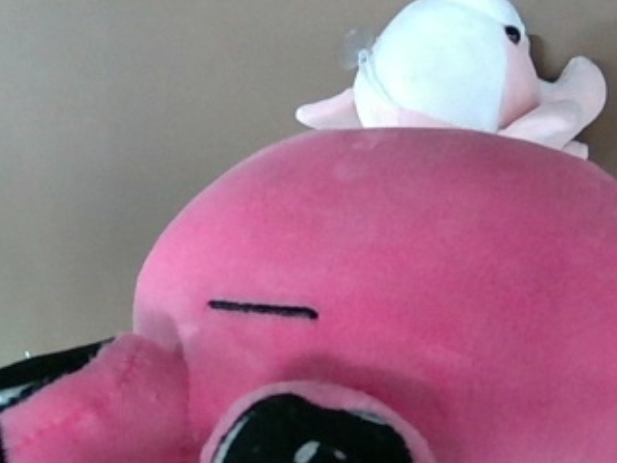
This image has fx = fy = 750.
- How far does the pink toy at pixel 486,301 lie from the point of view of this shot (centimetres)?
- Maybe 16.5 cm.
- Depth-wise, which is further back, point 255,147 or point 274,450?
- I'd go with point 255,147.
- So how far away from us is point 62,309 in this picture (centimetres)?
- Point 62,309 sits about 99.7 cm away.
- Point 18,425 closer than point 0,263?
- yes
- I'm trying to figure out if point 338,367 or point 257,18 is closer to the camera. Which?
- Point 338,367, I think.
